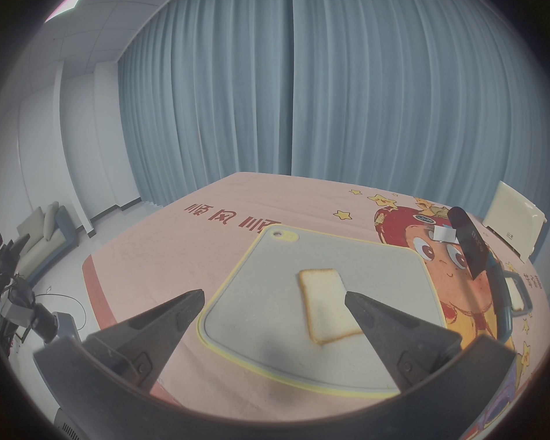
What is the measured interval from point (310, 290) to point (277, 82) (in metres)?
1.072

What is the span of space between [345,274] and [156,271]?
250 mm

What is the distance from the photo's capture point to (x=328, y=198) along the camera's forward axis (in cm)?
36.0

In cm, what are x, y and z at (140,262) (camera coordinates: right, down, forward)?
(-20.9, 6.7, 18.3)

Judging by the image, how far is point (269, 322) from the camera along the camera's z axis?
0.404 feet

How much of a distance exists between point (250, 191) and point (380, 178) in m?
0.826

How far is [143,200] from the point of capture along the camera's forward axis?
241.6 cm

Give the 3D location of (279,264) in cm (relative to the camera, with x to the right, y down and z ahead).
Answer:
(0.6, 5.5, 18.5)

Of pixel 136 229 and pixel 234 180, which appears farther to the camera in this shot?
pixel 234 180

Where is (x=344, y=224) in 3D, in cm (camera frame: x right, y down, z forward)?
(12.7, 0.8, 26.1)

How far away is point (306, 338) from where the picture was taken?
4.28 inches

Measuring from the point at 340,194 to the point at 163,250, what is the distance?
410 mm

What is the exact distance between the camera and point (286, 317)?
0.127 m

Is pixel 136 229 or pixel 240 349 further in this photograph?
pixel 136 229

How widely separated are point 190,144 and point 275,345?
1.655 meters

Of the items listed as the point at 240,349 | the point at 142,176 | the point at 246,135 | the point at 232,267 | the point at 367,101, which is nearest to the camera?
the point at 240,349

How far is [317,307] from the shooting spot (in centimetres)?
13.0

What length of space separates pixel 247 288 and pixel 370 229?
0.227 meters

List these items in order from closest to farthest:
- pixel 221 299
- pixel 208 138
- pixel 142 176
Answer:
1. pixel 221 299
2. pixel 208 138
3. pixel 142 176

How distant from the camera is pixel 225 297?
5.73 inches

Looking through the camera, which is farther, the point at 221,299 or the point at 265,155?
the point at 265,155

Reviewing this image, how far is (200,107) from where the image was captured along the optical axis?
103.0 cm

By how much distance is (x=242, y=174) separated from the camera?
56.1 cm
